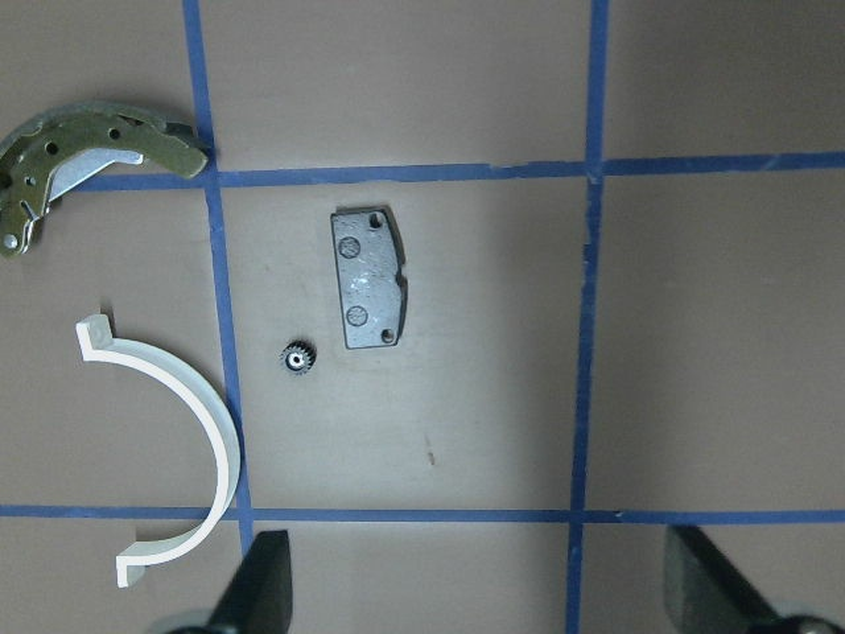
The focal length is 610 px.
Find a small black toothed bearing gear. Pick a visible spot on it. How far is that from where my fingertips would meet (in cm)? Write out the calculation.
Where the fingertips would meet: pixel (473, 539), depth ≈ 16.0 cm
Small black toothed bearing gear: pixel (297, 357), depth ≈ 41.1 cm
Forward = object depth - fingertip depth = 41.1 - 16.0 = 25.1 cm
Right of the fingertips ≈ -9.9 cm
Down from the fingertips ≈ -3.2 cm
Total distance = √(forward² + right² + down²) = √(25.1² + (-9.9)² + (-3.2)²) = 27.2 cm
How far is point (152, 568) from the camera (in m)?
0.467
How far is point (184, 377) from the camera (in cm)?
41.1
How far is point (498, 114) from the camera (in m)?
0.371
